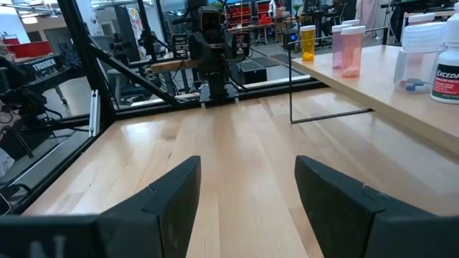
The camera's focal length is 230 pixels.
lateral correction for the white cap at (x=356, y=29) (centimeters; count left as positive)	-14.7
lateral correction for the white bottle at (x=445, y=92) (centimeters; count left as positive)	-17.4
the white cap at (x=356, y=29) depth (from camera) (centimeters)	28.5
fingers to the white bottle at (x=445, y=92) forward along the tool axis (centimeters)	9.9
